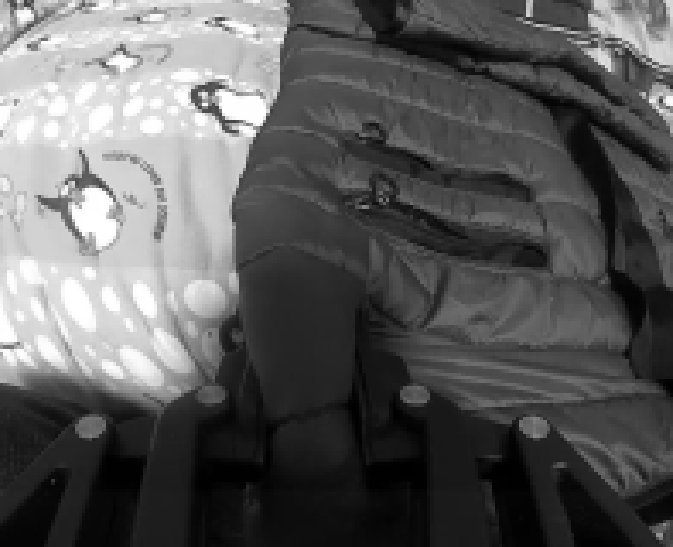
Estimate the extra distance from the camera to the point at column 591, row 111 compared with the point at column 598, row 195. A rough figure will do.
6 centimeters
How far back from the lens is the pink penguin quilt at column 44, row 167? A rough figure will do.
17 centimeters
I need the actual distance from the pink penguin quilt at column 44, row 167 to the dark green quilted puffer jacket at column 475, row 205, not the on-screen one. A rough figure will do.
23 centimeters
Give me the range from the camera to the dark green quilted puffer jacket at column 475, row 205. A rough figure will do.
18 centimeters
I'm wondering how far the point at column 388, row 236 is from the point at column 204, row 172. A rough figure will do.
10 centimeters
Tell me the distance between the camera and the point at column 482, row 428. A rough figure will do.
8 centimeters
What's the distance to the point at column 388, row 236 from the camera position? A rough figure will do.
16 centimeters
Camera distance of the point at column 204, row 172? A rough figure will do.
19 centimeters
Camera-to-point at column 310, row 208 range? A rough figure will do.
13 centimeters
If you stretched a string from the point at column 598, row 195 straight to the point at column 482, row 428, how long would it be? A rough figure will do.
20 centimeters
